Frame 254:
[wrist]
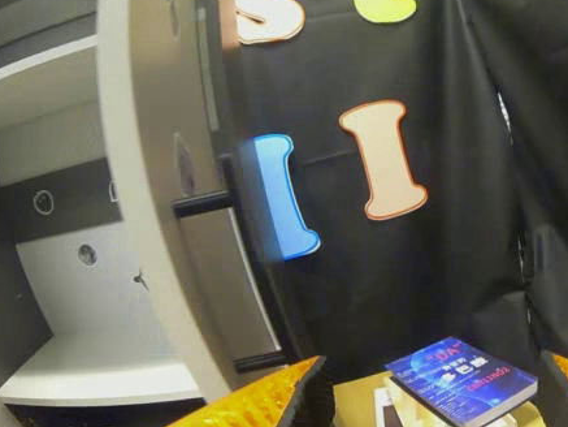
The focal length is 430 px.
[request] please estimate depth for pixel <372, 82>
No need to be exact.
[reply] 95 centimeters
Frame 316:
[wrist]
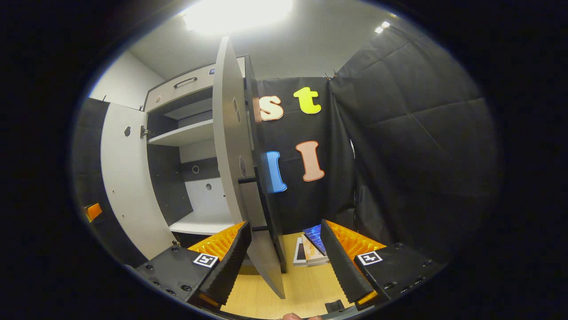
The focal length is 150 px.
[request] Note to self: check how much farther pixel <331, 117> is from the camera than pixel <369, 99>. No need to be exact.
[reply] 39 centimeters
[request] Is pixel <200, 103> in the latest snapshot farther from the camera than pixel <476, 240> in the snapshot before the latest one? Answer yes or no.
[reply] No
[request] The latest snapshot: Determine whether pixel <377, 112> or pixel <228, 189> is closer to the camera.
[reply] Pixel <228, 189>
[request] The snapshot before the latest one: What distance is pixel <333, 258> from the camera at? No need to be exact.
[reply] 97 centimeters
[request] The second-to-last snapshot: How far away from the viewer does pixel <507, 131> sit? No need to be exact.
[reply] 88 centimeters
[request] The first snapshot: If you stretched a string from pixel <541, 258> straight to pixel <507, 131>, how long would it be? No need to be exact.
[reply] 37 centimeters
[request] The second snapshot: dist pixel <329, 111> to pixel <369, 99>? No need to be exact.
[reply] 42 centimeters
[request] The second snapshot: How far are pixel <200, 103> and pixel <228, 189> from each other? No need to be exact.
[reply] 60 centimeters
